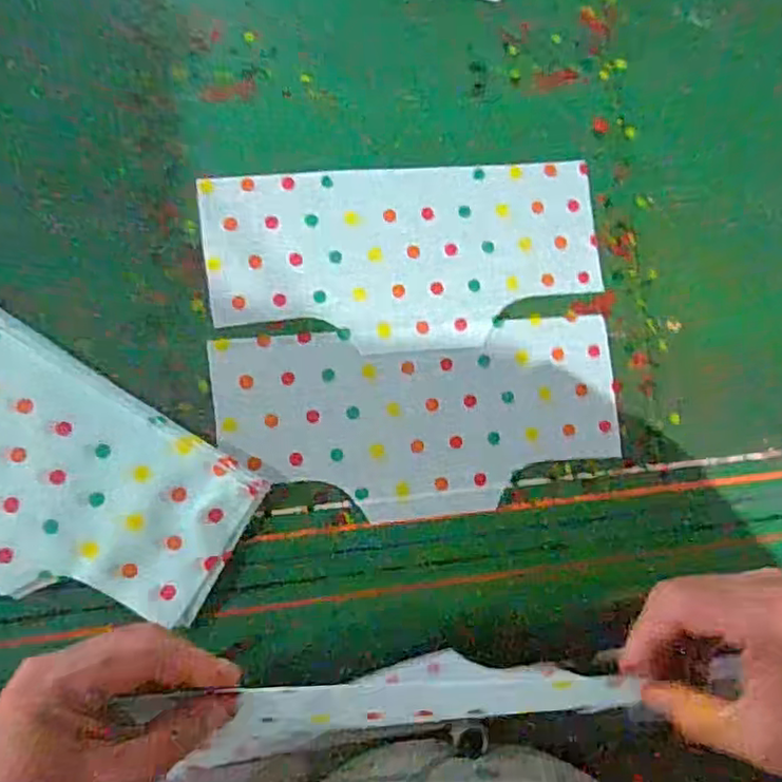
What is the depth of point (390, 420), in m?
0.463
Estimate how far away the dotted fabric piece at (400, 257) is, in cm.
47.9
